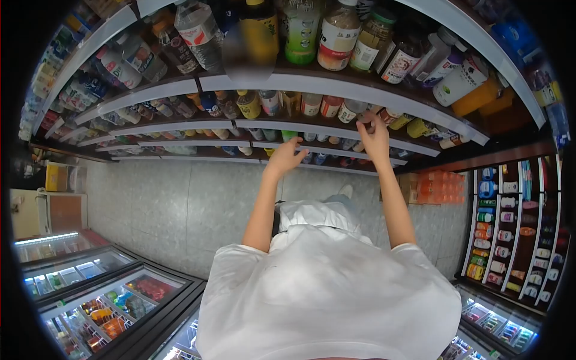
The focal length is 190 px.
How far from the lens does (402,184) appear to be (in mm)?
1038

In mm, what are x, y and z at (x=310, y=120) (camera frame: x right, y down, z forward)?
(56, -240, 641)

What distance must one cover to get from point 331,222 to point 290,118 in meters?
0.400

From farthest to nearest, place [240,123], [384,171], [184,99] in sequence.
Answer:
[240,123], [184,99], [384,171]

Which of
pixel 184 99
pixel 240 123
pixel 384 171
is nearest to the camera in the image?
pixel 384 171

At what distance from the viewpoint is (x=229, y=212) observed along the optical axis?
1419 mm

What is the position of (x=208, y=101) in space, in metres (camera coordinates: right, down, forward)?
(-0.291, -0.289, 0.525)

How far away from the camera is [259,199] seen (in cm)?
41.8

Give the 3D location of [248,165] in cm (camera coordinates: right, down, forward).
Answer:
(-36.3, -16.8, 140.8)

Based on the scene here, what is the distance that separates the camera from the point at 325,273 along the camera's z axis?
0.238 m

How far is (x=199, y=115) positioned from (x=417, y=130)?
84.3 centimetres

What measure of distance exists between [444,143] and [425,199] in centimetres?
42.4

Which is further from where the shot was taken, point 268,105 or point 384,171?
point 268,105

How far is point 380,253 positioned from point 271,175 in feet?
0.905

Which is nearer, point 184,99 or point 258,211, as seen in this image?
point 258,211

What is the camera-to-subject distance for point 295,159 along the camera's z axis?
45.1 centimetres

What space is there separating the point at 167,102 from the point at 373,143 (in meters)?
0.670

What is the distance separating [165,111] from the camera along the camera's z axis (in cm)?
59.3

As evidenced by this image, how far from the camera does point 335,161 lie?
1.245 meters

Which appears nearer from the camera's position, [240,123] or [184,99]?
[184,99]

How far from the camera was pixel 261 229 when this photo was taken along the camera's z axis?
41.0cm

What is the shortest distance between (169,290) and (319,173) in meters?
1.627

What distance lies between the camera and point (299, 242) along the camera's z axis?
0.955 ft
